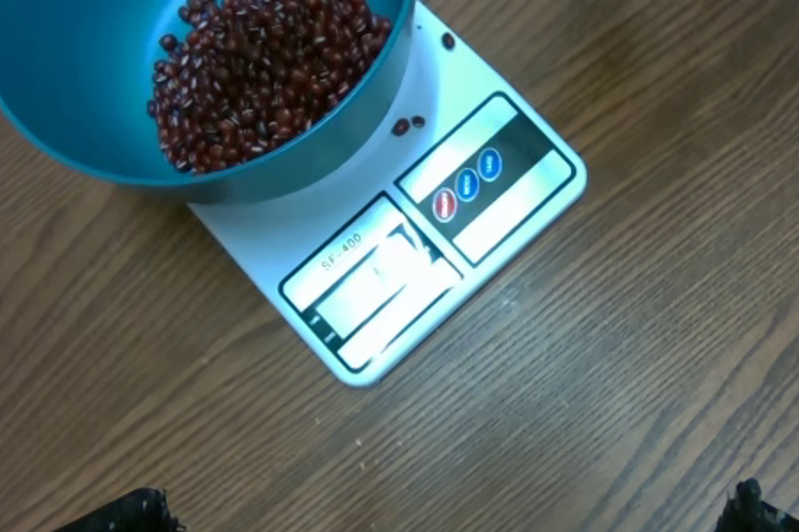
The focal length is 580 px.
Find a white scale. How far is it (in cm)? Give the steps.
Position in the image: (373, 248)
Edges: (273, 303), (512, 90)
Apparent span = √((512 − 273)² + (303 − 90)²) = 320 px
Real span ≈ 15.0 cm
Depth = focal length × real span ÷ apparent span = 580 × 15.0 ÷ 320 = 27.2 cm
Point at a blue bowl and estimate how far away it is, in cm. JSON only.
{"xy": [68, 52], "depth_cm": 23.7}
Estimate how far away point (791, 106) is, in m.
0.280
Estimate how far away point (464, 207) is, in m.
0.267
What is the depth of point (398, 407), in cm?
27.1
